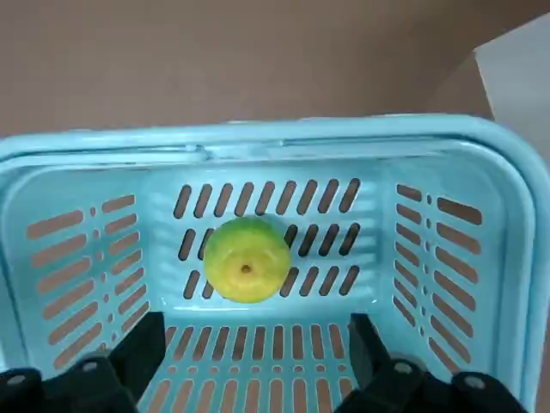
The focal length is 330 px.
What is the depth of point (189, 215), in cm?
35.5
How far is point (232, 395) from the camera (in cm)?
27.1
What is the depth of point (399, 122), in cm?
15.7
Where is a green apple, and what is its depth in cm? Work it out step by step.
Position in the image: (247, 261)
Endpoints: (203, 259), (290, 259)
Apparent size = 290 − 203 = 87 px
Physical size ≈ 7.9 cm
Depth = focal length × physical size ÷ apparent size = 330 × 7.9 ÷ 87 = 30.0 cm
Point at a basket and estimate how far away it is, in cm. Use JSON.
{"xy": [344, 129], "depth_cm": 15.7}
